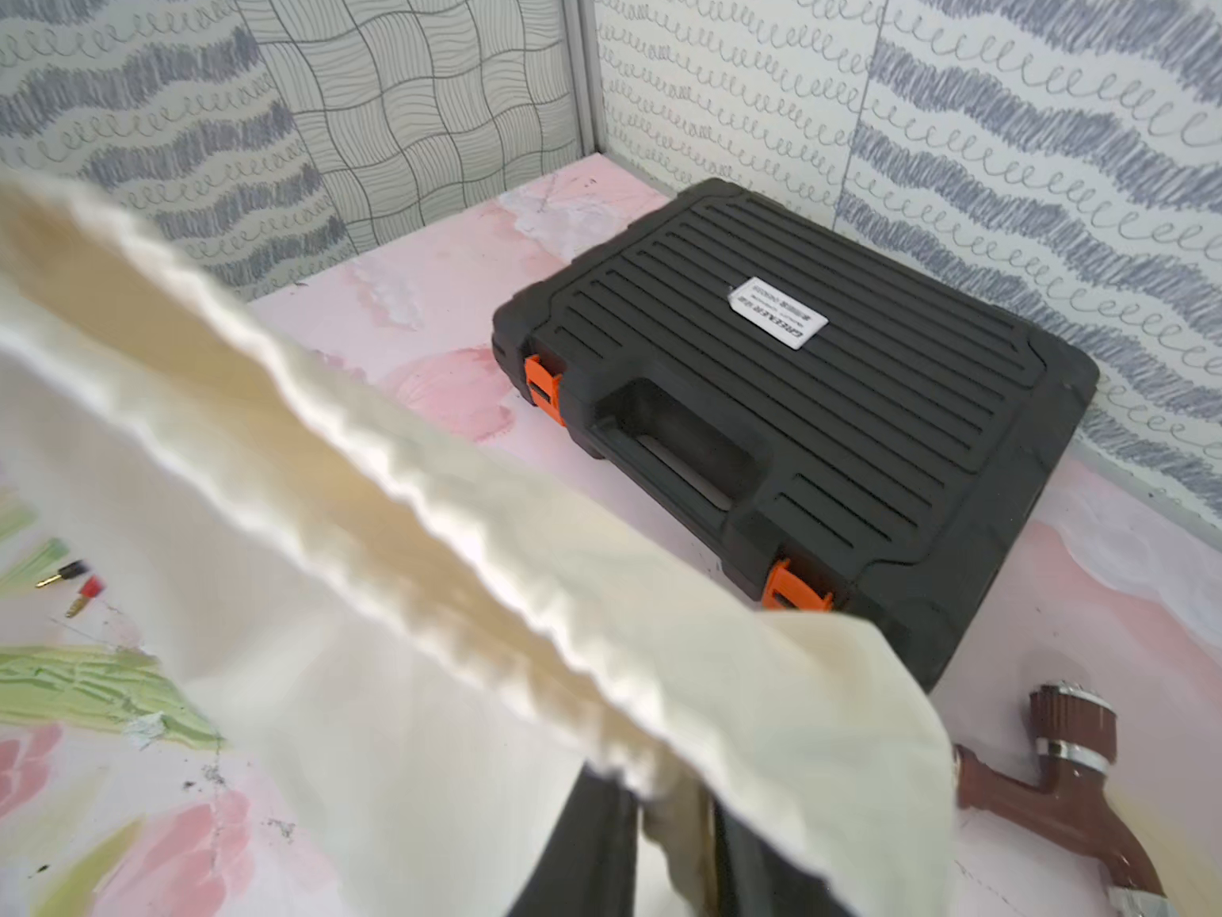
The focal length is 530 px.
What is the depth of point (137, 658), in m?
0.33
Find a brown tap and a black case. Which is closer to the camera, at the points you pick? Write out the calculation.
Brown tap: pixel (1067, 812), depth ≈ 26.4 cm
Black case: pixel (861, 456), depth ≈ 32.0 cm
Comparison: 26.4 < 32.0
Closer to the camera: brown tap
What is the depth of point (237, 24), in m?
0.46
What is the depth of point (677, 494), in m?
0.34
